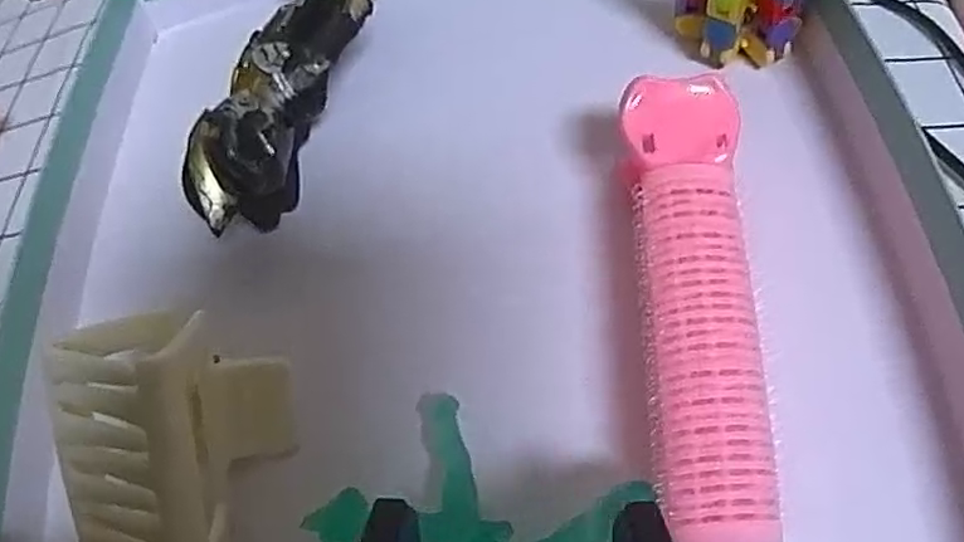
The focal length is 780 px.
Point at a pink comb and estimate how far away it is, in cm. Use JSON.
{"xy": [706, 377], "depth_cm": 14.0}
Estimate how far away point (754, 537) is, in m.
0.128
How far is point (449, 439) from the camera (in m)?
0.166
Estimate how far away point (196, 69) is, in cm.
24.4
